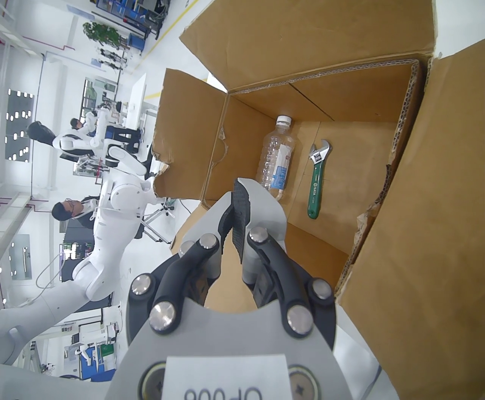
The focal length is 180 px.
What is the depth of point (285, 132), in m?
0.403
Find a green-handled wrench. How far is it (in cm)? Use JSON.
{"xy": [317, 178], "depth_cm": 35.5}
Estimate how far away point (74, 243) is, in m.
4.381
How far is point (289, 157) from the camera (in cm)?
39.8
